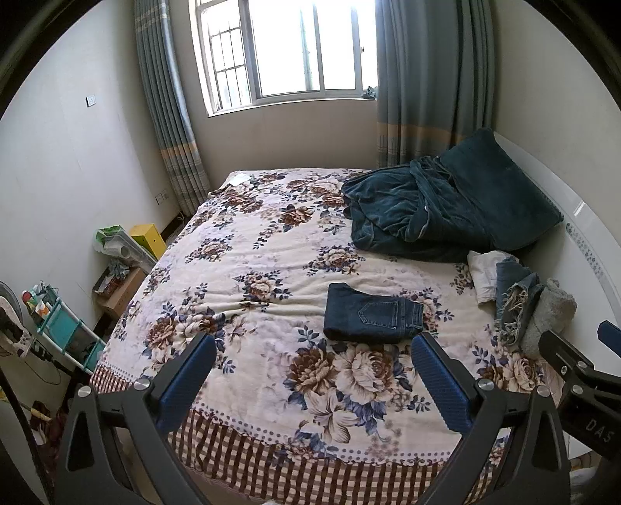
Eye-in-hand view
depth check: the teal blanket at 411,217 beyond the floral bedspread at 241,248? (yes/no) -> no
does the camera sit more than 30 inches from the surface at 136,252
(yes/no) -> yes
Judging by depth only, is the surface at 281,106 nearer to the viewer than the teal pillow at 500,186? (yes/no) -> no
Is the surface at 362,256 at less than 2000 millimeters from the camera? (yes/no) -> yes
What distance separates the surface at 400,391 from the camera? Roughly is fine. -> 54 centimeters
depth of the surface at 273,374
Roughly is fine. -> 61 centimeters
